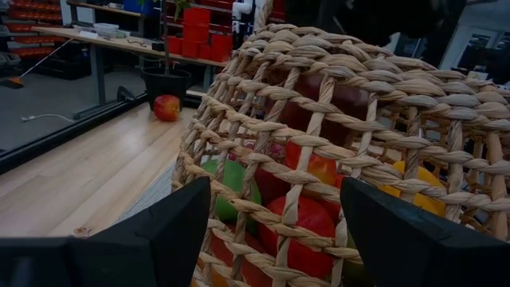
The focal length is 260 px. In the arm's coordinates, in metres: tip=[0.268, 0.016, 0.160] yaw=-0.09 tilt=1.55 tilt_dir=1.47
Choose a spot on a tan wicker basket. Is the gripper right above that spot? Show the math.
Tan wicker basket: at (447, 104)
Where the gripper would land: below the picture
Offset right in the picture: about 0.091 m
Offset up in the picture: about 0.047 m
Picture right, in the arm's axes = (cos(yaw), sin(yaw)) = (cos(-0.09), sin(-0.09)) = (0.996, -0.090)
Picture up, in the arm's axes = (-sin(yaw), cos(yaw)) = (0.090, 0.996)
Move = offset right * picture right + offset up * picture up = 0.091 * (0.996, -0.090) + 0.047 * (0.090, 0.996) = (0.095, 0.039) m
Goal = tip + move = (0.268, 0.016) + (0.095, 0.039) = (0.363, 0.055) m
Distance to move = sqrt(0.095^2 + 0.039^2) = 0.103 m
Lined up (within 0.02 m)? 0.103 >= 0.02, so no
